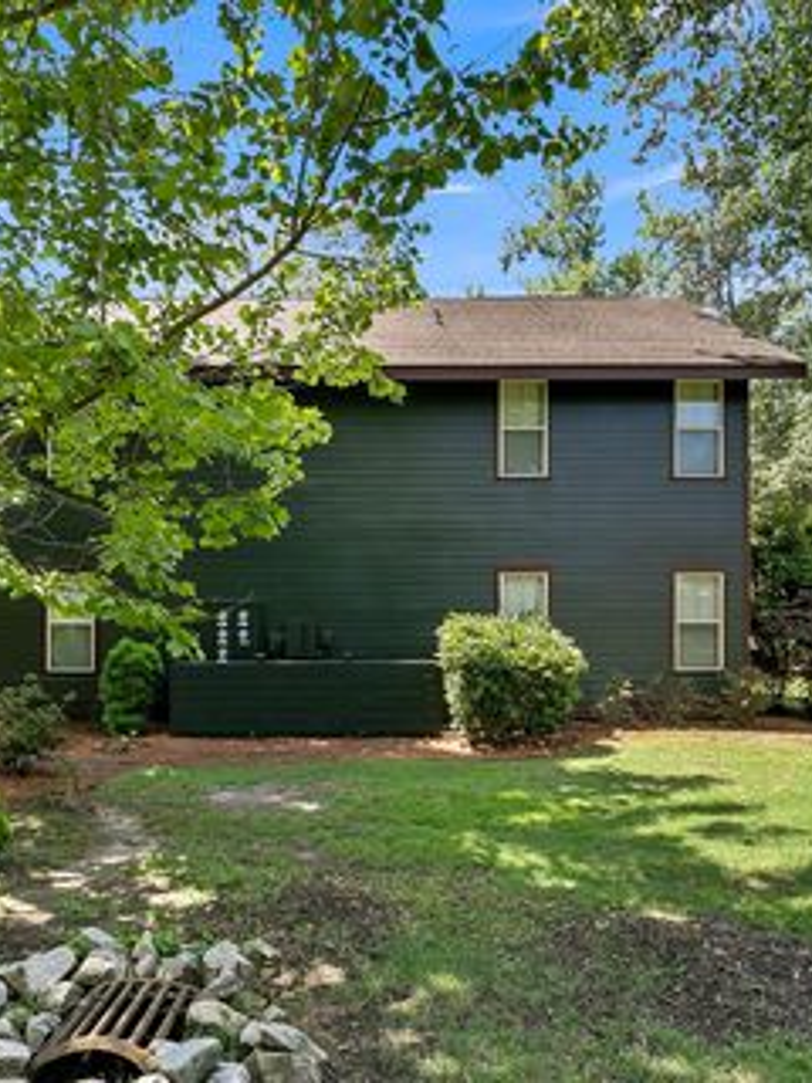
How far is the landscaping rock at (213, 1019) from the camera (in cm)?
322.5
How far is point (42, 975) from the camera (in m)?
3.607
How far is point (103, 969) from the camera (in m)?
3.611
